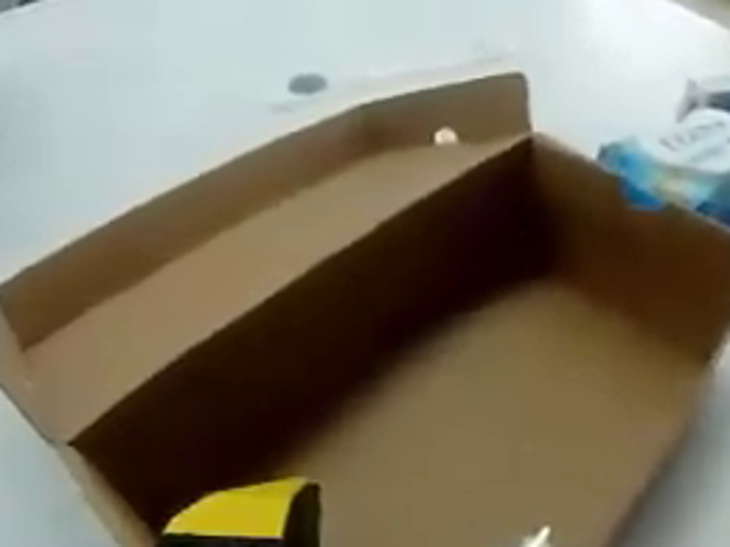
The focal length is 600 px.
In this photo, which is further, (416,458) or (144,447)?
(416,458)

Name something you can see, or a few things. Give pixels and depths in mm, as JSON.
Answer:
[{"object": "brown cardboard shoe box", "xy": [416, 338], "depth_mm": 326}]

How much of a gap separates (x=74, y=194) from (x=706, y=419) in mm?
470

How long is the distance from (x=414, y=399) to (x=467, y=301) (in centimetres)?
7.6

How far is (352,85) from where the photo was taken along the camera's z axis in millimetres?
556

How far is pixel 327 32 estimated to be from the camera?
2.157 feet

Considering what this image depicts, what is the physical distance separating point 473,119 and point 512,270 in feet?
0.321

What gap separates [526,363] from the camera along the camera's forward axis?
1.021 ft

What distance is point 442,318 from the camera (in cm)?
33.6

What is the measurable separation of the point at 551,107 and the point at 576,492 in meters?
0.388

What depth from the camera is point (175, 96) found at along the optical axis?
0.549 metres

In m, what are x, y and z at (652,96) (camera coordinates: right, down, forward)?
(0.299, -0.191, 0.559)

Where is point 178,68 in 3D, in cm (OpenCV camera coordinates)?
(-21.1, -21.0, 59.4)

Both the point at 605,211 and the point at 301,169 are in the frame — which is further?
the point at 301,169

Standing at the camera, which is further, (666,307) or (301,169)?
(301,169)

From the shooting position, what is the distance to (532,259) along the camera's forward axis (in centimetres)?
36.2

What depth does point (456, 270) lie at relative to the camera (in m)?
0.329

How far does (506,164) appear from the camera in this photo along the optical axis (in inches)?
12.38
